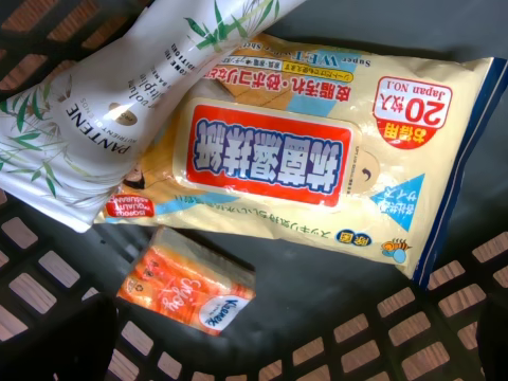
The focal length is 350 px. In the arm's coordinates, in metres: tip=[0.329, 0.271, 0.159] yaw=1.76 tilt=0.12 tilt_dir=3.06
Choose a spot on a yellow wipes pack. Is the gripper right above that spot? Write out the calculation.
Yellow wipes pack: pixel (322, 159)
Spot straight below the gripper: (284, 196)
Gap right in the image ~ 0.019 m
Gap up in the image ~ 0.021 m
Image right, in the arm's axes = (cos(yaw), sin(yaw)) = (cos(1.76), sin(1.76)) = (-0.188, 0.982)
Image up, in the arm's axes = (-sin(yaw), cos(yaw)) = (-0.982, -0.188)
Move = gap right * image right + gap up * image up = 0.019 * (-0.188, 0.982) + 0.021 * (-0.982, -0.188) = (-0.024, 0.015) m
Goal = tip + move = (0.329, 0.271) + (-0.024, 0.015) = (0.305, 0.286) m
Length of the move = sqrt((-0.024)**2 + 0.015**2) = 0.028 m
Lined up (within 0.02 m)? 0.028 >= 0.02, so no
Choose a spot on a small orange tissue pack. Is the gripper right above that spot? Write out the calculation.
Small orange tissue pack: pixel (186, 288)
Spot straight below the gripper: (284, 196)
Gap right in the image ~ -0.061 m
Gap up in the image ~ -0.065 m
Image right, in the arm's axes = (cos(yaw), sin(yaw)) = (cos(1.76), sin(1.76)) = (-0.188, 0.982)
Image up, in the arm's axes = (-sin(yaw), cos(yaw)) = (-0.982, -0.188)
Move = gap right * image right + gap up * image up = -0.061 * (-0.188, 0.982) + (-0.065) * (-0.982, -0.188) = (0.075, -0.048) m
Goal = tip + move = (0.329, 0.271) + (0.075, -0.048) = (0.404, 0.223) m
Length of the move = sqrt(0.075**2 + (-0.048)**2) = 0.089 m
Lined up (within 0.02 m)? 0.089 >= 0.02, so no
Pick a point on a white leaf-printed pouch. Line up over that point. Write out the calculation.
White leaf-printed pouch: pixel (111, 96)
Spot straight below the gripper: (284, 196)
Gap right in the image ~ -0.070 m
Gap up in the image ~ 0.053 m
Image right, in the arm's axes = (cos(yaw), sin(yaw)) = (cos(1.76), sin(1.76)) = (-0.188, 0.982)
Image up, in the arm's axes = (-sin(yaw), cos(yaw)) = (-0.982, -0.188)
Move = gap right * image right + gap up * image up = -0.070 * (-0.188, 0.982) + 0.053 * (-0.982, -0.188) = (-0.039, -0.079) m
Goal = tip + move = (0.329, 0.271) + (-0.039, -0.079) = (0.290, 0.192) m
Length of the move = sqrt((-0.039)**2 + (-0.079)**2) = 0.088 m
Lined up before the move (within 0.02 m)? 0.088 >= 0.02, so no
